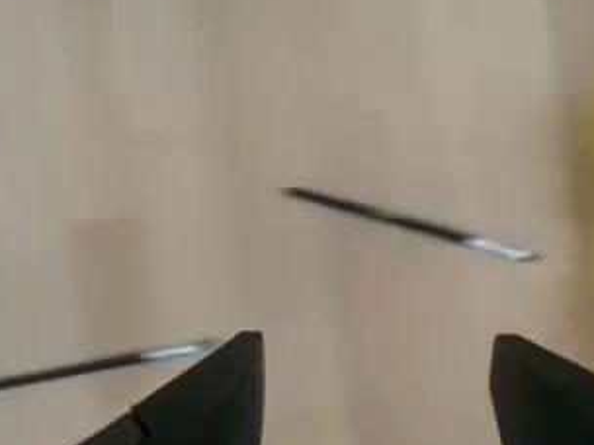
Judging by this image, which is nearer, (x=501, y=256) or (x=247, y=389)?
(x=247, y=389)

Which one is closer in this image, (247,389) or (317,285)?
(247,389)

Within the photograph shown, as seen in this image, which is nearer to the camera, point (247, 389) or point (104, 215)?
point (247, 389)

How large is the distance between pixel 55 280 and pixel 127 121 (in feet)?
0.32

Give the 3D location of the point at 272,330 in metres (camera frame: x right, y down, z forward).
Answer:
(-0.013, 0.061, 0.355)

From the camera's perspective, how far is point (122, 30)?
357mm

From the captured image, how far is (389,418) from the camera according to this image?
1.153ft

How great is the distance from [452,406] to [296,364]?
0.09m

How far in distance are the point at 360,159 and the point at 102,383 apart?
7.64 inches

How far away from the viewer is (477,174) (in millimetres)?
344

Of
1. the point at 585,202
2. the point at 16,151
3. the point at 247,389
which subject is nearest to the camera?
the point at 247,389

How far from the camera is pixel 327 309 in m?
0.35

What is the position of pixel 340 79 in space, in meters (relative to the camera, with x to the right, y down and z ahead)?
(0.024, -0.078, 0.348)

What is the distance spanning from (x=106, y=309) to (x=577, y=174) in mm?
272

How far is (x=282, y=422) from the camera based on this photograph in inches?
14.03

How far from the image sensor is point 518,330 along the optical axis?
345mm

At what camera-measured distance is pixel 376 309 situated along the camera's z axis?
350 mm

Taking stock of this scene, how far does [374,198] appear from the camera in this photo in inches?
13.73

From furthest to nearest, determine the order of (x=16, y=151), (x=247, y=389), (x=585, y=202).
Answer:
(x=16, y=151), (x=585, y=202), (x=247, y=389)

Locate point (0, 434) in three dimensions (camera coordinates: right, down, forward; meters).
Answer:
(-0.172, 0.124, 0.370)

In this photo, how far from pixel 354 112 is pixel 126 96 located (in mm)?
126

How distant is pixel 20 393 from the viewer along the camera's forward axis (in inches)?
14.48

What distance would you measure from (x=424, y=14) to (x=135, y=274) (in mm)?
214
